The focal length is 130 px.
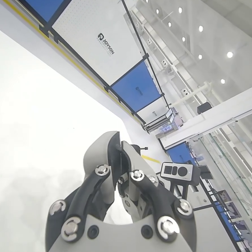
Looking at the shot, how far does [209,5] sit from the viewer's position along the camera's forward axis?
3.364 meters

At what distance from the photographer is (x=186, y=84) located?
13.777 ft

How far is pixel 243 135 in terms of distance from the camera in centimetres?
369.5

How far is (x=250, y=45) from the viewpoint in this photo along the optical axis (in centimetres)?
283.1

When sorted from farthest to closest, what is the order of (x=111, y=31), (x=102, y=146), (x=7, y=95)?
(x=111, y=31), (x=7, y=95), (x=102, y=146)

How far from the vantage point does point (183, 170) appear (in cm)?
23.8

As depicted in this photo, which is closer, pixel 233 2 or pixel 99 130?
pixel 99 130

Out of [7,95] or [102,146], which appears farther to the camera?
[7,95]

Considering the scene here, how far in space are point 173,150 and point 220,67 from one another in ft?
8.115

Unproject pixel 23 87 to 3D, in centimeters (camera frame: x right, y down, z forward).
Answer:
(-22.2, -8.1, 26.5)

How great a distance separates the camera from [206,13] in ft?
11.184

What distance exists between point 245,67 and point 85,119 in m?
3.947

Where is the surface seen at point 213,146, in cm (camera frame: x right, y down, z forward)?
(258.0, 63.0, 389.2)

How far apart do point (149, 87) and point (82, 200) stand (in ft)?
9.530

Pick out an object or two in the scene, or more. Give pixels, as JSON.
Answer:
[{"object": "zip tie", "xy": [120, 155]}]

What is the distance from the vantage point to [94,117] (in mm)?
492

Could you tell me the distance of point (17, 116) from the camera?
22.6 centimetres

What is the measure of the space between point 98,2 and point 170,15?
3959mm
